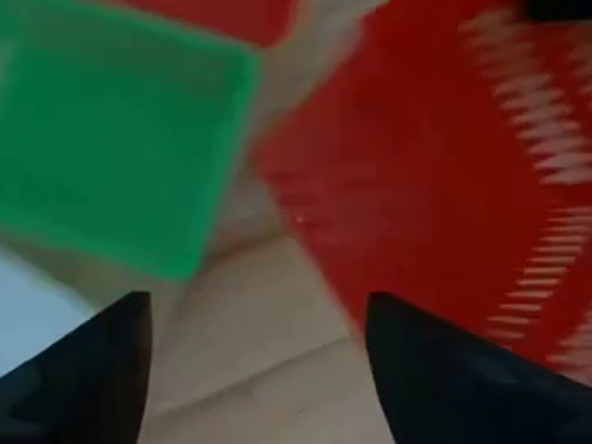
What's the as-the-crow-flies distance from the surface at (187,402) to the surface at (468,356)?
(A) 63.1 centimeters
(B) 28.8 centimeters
B
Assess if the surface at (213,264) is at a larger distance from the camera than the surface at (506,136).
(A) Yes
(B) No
A
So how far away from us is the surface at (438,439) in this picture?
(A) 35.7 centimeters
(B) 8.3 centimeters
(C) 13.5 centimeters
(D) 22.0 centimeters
B
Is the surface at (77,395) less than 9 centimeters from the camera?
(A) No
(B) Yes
B
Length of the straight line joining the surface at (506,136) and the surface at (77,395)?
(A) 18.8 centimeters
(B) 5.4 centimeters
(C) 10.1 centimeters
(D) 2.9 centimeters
A
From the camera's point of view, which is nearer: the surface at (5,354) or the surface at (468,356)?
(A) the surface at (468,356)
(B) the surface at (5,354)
A
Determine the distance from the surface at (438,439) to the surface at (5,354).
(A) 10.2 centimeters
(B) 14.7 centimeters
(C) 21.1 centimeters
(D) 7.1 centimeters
C
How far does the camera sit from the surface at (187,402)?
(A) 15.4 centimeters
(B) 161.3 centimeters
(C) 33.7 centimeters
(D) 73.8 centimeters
C
